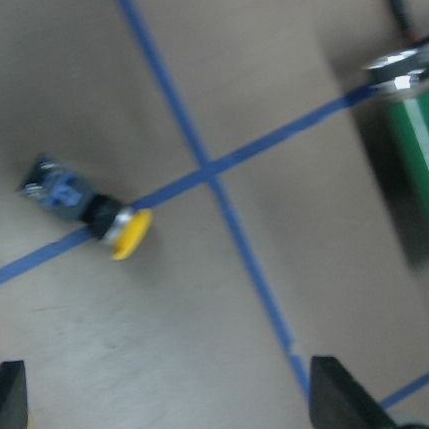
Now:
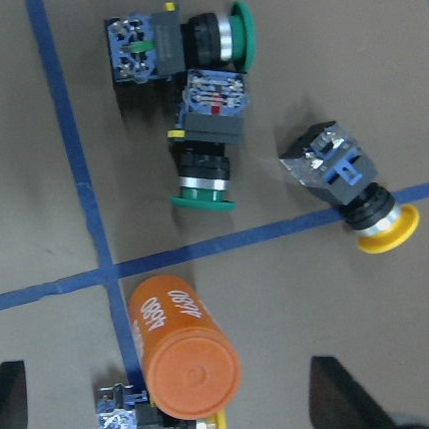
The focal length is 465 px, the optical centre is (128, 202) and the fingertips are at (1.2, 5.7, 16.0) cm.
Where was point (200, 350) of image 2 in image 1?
out of view
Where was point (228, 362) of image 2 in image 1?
out of view
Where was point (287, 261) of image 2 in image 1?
[64, 278]
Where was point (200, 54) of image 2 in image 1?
out of view
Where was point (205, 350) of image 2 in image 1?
out of view
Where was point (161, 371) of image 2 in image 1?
out of view
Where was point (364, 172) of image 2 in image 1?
[84, 191]
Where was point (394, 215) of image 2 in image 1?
[121, 222]
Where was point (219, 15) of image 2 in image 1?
out of view
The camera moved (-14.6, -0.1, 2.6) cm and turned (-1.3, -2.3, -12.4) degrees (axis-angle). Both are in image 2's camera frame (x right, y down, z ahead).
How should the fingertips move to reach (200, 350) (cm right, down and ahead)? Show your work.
Match in image 1: out of view, so can't triangulate
Depth ≈ 21.8 cm
Right of the camera = (x − centre x) × depth ÷ focal length = (200 − 128) × 21.8 ÷ 465 = 3.4 cm
Down from the camera = (y − centre y) × depth ÷ focal length = (350 − 202) × 21.8 ÷ 465 = 6.9 cm
From the fingertips = (right, down, depth) − fingertips = (3.4, 6.9, 21.8) − (1.2, 5.7, 16.0) = (2.2, 1.2, 5.8) cm
Would closing now pinch that exact spot? no
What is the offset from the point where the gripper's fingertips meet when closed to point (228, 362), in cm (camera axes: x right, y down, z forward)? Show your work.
Match in image 1: out of view, so can't triangulate
Depth ≈ 22.1 cm
Right of the camera = (x − centre x) × depth ÷ focal length = (228 − 128) × 22.1 ÷ 465 = 4.8 cm
Down from the camera = (y − centre y) × depth ÷ focal length = (362 − 202) × 22.1 ÷ 465 = 7.6 cm
From the fingertips = (right, down, depth) − fingertips = (4.8, 7.6, 22.1) − (1.2, 5.7, 16.0) = (3.6, 1.9, 6.1) cm
Would closing now pinch that exact spot? no
